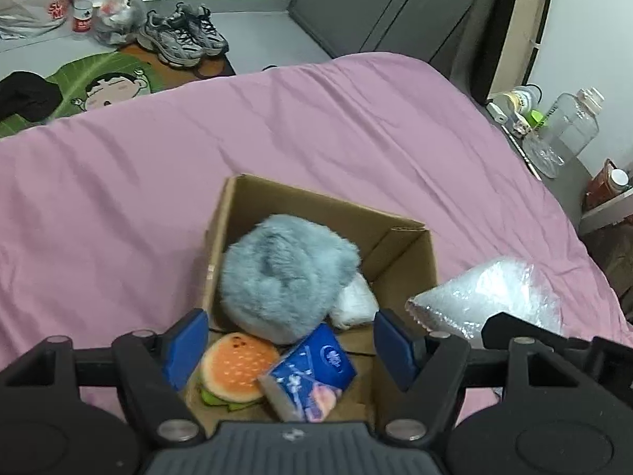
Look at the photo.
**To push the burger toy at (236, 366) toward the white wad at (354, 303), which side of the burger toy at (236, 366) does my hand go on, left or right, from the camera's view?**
left

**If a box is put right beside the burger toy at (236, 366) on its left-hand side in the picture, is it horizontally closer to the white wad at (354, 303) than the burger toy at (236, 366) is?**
no

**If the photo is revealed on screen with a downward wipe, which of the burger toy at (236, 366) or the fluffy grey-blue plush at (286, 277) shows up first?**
the fluffy grey-blue plush

